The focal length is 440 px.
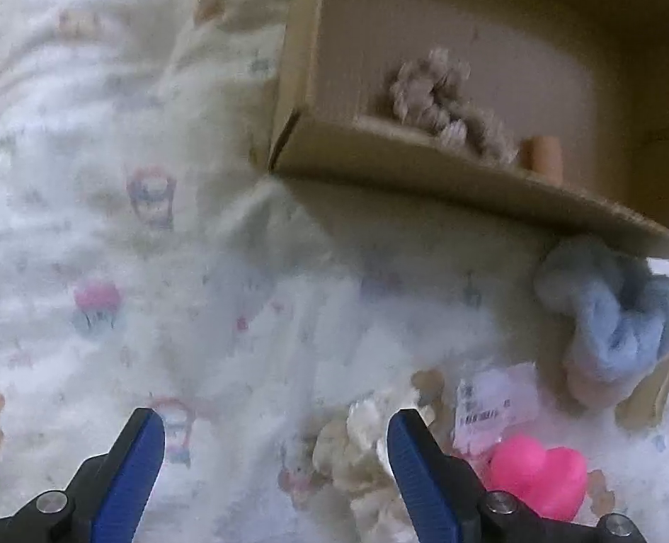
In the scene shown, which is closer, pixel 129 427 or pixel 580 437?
pixel 129 427

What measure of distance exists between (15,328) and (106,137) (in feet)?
0.30

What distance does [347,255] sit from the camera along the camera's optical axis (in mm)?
188

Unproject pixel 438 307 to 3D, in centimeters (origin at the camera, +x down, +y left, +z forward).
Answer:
(1.6, -4.9, 19.9)

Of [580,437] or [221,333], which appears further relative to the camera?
[580,437]

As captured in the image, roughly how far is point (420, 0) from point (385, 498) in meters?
0.26

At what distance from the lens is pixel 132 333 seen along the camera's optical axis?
16.1 cm

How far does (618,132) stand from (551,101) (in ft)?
0.23

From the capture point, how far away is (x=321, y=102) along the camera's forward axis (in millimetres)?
209

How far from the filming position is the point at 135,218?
0.541 feet

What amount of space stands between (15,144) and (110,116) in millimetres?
47

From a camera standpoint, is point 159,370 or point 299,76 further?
point 159,370

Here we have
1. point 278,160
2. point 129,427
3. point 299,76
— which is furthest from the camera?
point 278,160

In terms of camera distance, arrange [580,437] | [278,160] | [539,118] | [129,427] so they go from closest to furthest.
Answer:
[129,427] < [278,160] < [580,437] < [539,118]

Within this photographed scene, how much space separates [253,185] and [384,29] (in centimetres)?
12.3

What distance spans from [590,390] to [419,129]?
0.16 m

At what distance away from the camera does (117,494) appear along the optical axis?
0.237ft

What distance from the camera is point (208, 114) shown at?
19.3 cm

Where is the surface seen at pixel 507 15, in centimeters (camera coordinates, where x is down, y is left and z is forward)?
(-16.8, -11.8, 23.5)

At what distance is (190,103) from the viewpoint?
194 millimetres

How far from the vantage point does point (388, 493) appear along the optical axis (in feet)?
0.47

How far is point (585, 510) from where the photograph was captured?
6.96 inches

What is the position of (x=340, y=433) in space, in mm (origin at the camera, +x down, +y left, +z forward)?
(63, -3, 162)
